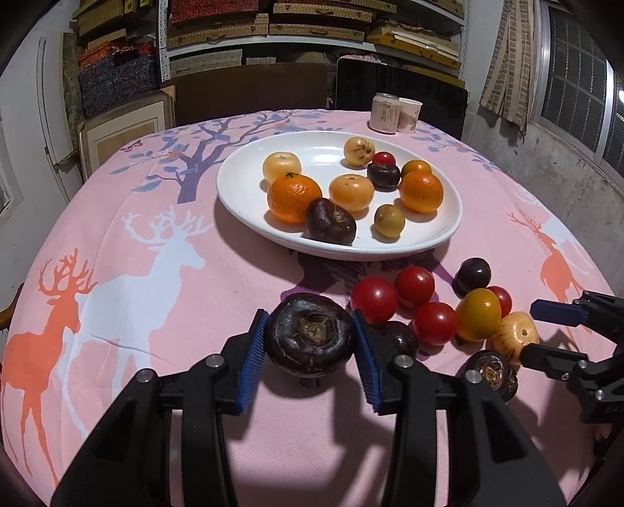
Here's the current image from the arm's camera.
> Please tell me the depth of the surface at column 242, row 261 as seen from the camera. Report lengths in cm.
18 cm
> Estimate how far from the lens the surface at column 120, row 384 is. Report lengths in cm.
10 cm
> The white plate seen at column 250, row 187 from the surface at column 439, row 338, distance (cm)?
22 cm
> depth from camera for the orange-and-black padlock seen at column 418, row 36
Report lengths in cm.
I don't see any orange-and-black padlock in this image.
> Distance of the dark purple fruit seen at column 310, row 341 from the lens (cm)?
10 cm
